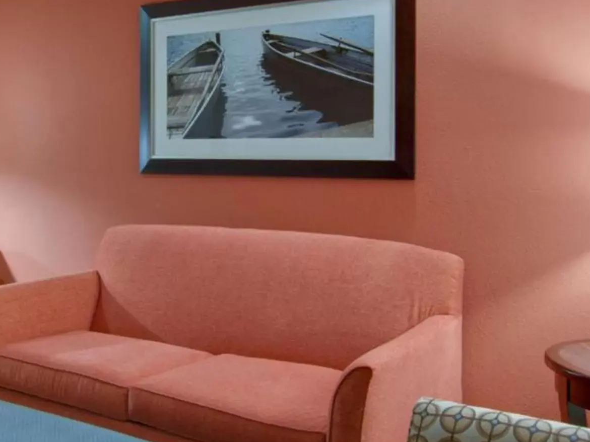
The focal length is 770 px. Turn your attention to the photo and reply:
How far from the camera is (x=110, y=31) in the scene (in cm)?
360

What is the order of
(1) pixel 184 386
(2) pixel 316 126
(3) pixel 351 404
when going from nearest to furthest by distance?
(3) pixel 351 404 < (1) pixel 184 386 < (2) pixel 316 126

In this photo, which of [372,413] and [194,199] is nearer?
[372,413]

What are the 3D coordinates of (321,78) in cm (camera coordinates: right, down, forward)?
(10, -57, 308)

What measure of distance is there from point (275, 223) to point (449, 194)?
0.73 m

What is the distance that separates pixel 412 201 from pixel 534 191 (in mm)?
430

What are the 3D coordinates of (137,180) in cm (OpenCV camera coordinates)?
(-75, -19, 358)

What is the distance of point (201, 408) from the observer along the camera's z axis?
233 centimetres

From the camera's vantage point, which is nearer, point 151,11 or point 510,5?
point 510,5

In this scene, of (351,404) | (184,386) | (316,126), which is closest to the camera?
(351,404)

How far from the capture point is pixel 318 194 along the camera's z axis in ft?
10.3

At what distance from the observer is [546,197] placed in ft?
8.97

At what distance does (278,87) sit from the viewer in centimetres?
318

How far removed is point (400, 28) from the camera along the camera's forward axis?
2.90 meters

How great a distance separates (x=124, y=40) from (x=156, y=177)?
2.25ft

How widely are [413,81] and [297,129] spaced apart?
51 centimetres

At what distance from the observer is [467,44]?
282 cm

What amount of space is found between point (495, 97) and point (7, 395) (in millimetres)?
2079

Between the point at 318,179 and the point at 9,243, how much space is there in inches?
74.7

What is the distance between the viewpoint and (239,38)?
128 inches

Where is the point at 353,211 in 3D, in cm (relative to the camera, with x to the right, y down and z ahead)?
(22, -4, 308)

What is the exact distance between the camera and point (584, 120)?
267cm

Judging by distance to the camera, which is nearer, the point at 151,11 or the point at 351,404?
the point at 351,404
